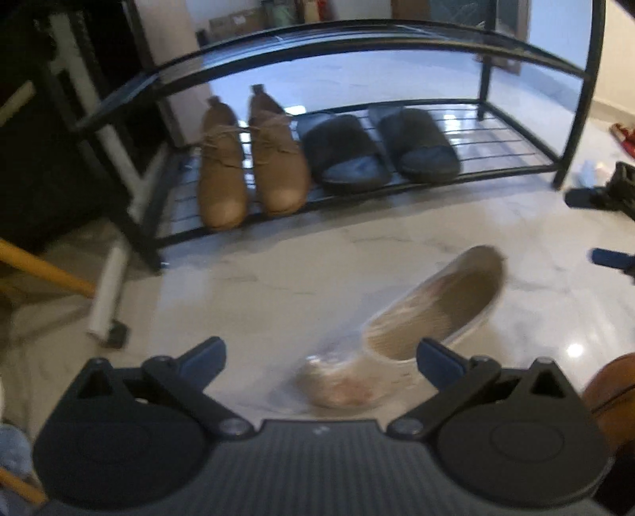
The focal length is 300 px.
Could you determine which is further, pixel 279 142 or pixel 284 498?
pixel 279 142

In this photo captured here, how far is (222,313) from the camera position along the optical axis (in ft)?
1.177

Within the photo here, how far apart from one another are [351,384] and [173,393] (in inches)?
7.72

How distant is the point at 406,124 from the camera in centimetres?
39.9

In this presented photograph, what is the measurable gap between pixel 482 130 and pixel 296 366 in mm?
667

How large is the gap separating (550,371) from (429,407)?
49mm

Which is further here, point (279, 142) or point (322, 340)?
point (279, 142)

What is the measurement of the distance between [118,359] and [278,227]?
30.9 centimetres

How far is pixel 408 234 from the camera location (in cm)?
39.9

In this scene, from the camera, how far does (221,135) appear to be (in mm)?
361

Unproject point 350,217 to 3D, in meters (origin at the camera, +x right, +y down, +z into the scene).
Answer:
(0.046, -0.079, 0.433)

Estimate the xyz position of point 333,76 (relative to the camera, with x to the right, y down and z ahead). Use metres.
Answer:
(0.055, -0.729, 0.929)

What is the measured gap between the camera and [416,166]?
38.6 cm

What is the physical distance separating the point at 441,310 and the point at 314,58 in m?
1.415

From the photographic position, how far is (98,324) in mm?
282

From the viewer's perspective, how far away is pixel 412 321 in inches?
11.28

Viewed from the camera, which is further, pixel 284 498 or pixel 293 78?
pixel 293 78

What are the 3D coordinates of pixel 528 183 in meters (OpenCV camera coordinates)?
(0.401, -0.168, 0.444)

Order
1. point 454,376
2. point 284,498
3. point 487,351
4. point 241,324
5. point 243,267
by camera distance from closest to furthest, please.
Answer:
point 284,498, point 454,376, point 487,351, point 241,324, point 243,267

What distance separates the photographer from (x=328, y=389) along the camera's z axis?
24.2 cm

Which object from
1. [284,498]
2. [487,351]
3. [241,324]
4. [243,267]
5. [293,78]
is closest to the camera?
[284,498]

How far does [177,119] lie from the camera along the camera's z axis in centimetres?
53.5

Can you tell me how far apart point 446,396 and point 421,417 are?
0.041ft
